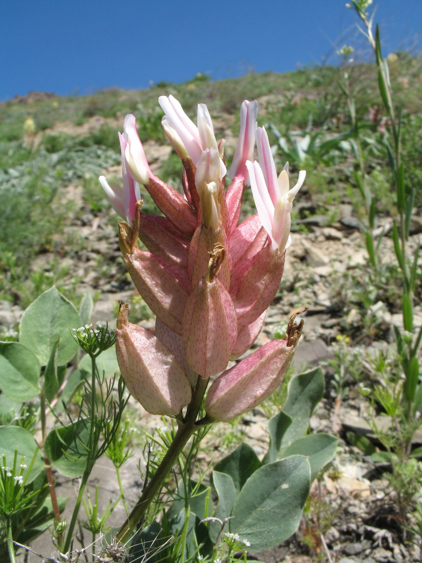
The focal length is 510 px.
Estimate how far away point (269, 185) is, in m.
0.137
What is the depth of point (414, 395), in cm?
25.2
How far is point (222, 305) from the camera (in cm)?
12.6
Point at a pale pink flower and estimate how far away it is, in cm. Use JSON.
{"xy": [272, 192], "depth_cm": 13.8}
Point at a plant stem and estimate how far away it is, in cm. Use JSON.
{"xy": [88, 462], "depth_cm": 14.7}
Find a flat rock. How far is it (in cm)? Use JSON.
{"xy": [310, 354], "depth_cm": 33.8}
